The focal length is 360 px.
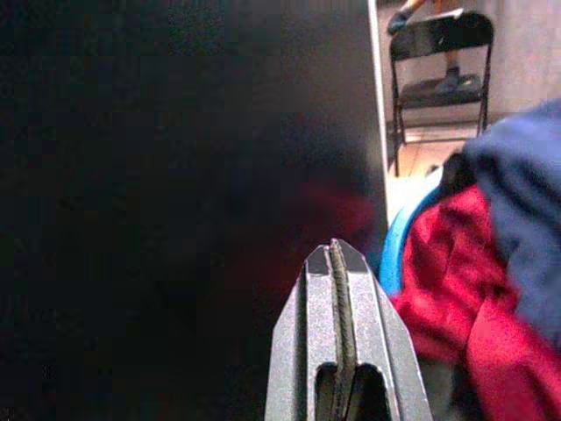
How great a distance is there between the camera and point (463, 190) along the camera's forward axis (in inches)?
10.83

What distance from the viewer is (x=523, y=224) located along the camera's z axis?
209 mm

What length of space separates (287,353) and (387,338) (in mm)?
21

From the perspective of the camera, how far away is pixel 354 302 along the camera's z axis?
0.079 m

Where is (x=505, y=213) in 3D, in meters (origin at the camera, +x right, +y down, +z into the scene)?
(0.138, 0.002, 0.223)

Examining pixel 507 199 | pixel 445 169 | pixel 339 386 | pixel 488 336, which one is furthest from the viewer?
pixel 445 169

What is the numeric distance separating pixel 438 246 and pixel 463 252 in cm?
2.5

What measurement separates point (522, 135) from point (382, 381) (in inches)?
9.34

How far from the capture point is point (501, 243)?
21.3cm

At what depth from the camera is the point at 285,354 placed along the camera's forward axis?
0.236ft

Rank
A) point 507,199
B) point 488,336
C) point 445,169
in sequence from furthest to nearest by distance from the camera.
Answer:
point 445,169 > point 507,199 > point 488,336

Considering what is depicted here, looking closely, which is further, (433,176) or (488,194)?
(433,176)

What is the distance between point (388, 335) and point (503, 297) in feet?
0.482

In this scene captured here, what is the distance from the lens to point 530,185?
214mm

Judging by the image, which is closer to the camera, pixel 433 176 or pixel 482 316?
pixel 482 316

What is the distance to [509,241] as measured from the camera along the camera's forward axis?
20.9 cm

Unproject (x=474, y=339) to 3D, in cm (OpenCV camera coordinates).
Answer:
(9.1, 6.2, 17.1)

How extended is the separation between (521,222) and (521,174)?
32mm

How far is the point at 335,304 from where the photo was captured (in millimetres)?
81

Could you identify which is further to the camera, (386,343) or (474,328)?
(474,328)

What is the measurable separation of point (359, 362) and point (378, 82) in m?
0.343

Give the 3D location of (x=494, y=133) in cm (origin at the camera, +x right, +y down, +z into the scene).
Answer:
(15.4, -5.5, 26.0)

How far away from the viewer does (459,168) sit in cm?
28.5
